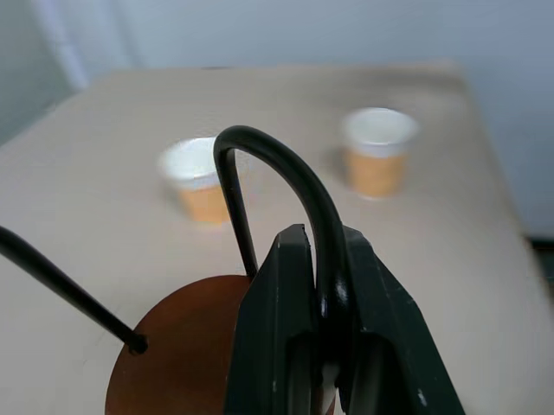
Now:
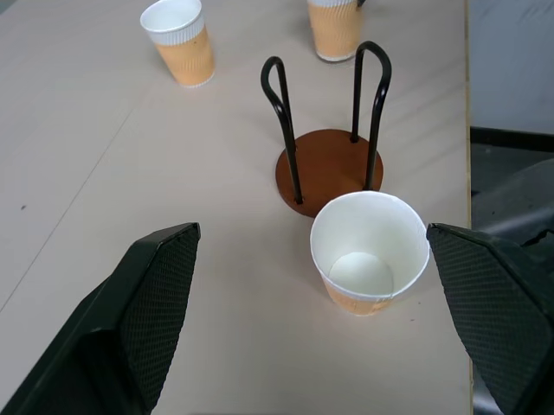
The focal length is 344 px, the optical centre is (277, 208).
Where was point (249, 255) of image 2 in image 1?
out of view
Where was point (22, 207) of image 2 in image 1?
out of view
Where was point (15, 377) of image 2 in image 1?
out of view
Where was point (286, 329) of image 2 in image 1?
out of view
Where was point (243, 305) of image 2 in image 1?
out of view
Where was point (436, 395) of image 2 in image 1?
out of view
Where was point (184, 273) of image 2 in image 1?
on the gripper
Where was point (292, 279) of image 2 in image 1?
out of view
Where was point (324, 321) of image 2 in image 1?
out of view
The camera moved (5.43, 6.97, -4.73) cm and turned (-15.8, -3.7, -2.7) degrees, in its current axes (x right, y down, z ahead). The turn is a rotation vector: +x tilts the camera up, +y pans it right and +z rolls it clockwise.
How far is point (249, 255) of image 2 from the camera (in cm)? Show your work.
Match in image 1: out of view, so can't triangulate
Depth ≈ 31.4 cm
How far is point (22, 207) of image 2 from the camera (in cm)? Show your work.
Match in image 1: out of view, so can't triangulate
Depth ≈ 38.9 cm
